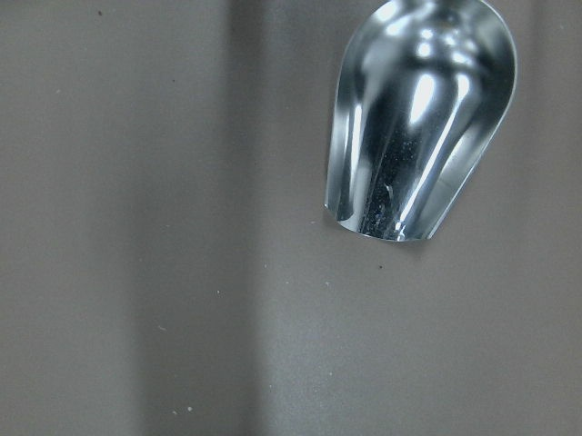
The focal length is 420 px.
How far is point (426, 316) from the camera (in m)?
0.286
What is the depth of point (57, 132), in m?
0.283
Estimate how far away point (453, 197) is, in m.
0.253
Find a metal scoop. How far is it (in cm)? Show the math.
Pixel: (427, 84)
Opposite edges: (334, 107), (497, 128)
Size in pixels = sqrt((497 - 334)^2 + (128 - 107)^2) = 164 px
Physical size ≈ 9.4 cm
Depth = focal length * physical size / size in pixels = 420 * 9.4 / 164 = 24.1 cm
